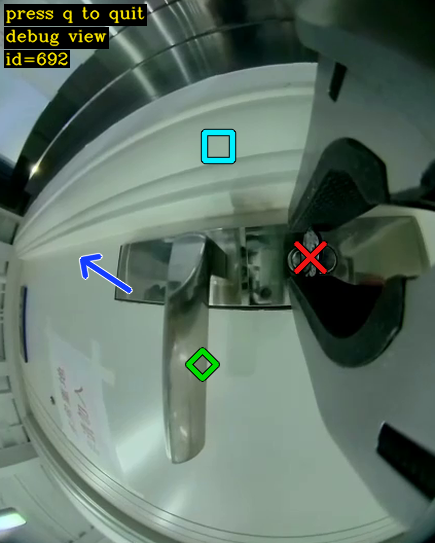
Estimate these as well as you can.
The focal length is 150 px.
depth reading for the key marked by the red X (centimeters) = 9.6
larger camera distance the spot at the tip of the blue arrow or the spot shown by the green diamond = spot at the tip of the blue arrow
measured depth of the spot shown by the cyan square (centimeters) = 10.4
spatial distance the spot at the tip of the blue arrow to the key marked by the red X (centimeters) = 29.8
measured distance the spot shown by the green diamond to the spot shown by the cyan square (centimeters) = 15.5
